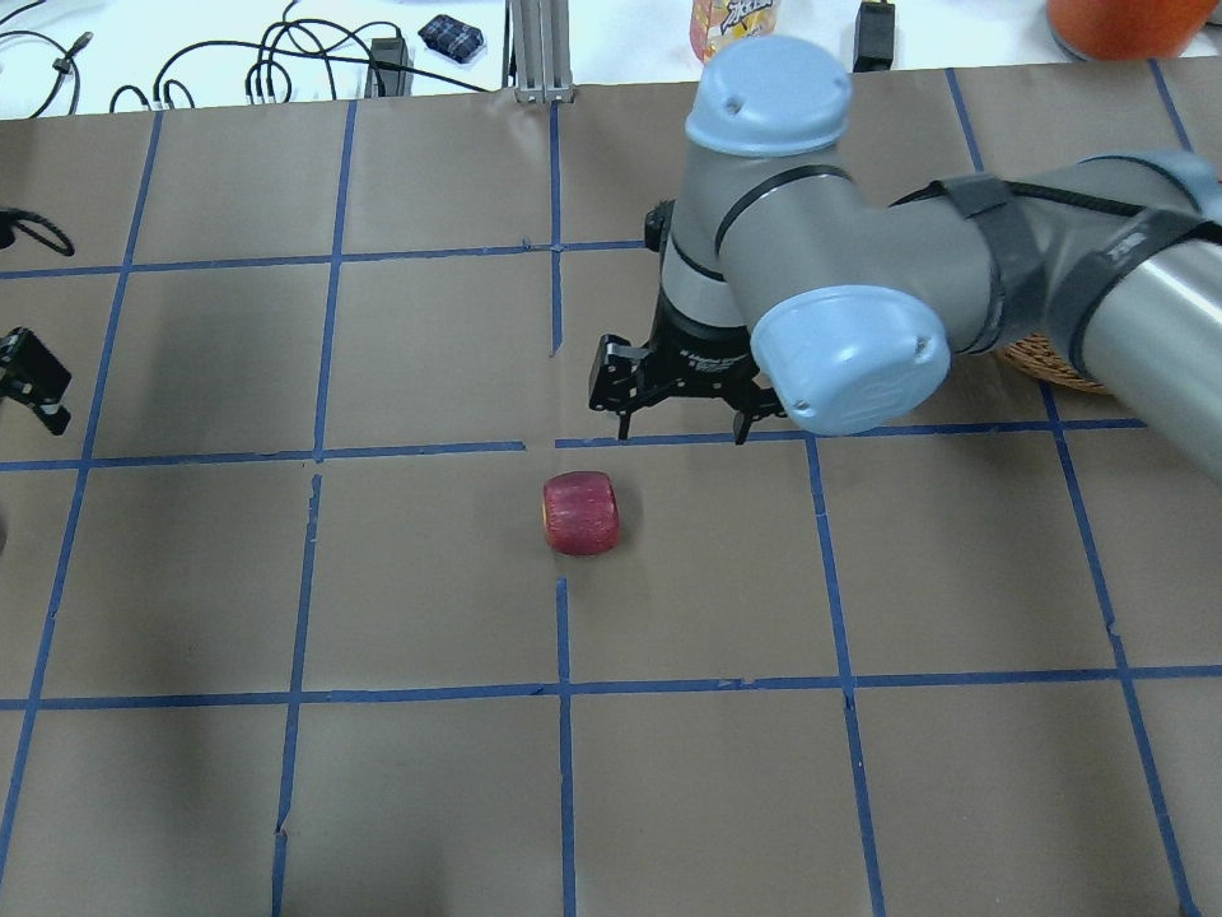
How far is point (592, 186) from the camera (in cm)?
101.1
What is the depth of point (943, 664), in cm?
77.4
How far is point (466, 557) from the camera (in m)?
0.84
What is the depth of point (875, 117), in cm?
103.5
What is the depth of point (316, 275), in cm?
98.3
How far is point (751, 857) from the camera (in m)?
0.72
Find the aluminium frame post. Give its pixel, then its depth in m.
(539, 29), 0.973 m
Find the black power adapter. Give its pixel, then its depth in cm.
(873, 23), 117.7 cm
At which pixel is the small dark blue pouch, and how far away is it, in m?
(458, 41), 1.203 m
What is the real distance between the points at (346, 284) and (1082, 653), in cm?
80.1
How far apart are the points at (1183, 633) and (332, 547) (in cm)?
76.6
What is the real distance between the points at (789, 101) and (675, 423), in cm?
48.0
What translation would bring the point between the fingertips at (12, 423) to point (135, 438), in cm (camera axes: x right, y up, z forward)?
2.5, -0.9, 17.1
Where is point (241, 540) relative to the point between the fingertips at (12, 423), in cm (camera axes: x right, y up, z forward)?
14.9, -10.9, 12.3
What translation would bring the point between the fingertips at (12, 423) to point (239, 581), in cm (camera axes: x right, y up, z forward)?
15.5, -14.5, 10.2
